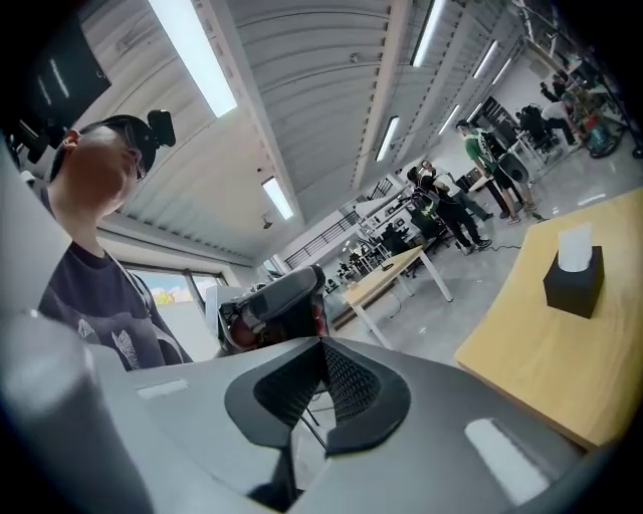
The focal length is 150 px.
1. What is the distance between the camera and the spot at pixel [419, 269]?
3.07 meters
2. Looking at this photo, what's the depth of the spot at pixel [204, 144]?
1.11 meters
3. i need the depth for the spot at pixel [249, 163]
1.70 meters
